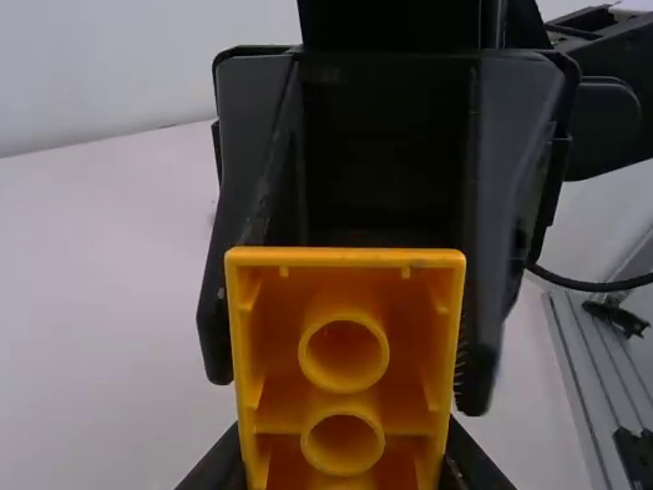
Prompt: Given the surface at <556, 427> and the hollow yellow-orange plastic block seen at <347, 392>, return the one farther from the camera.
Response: surface at <556, 427>

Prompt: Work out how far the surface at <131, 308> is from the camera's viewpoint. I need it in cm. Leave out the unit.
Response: 39.2

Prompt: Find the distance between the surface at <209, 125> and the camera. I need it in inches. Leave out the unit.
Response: 33.3

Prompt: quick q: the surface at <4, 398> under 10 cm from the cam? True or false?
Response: False.

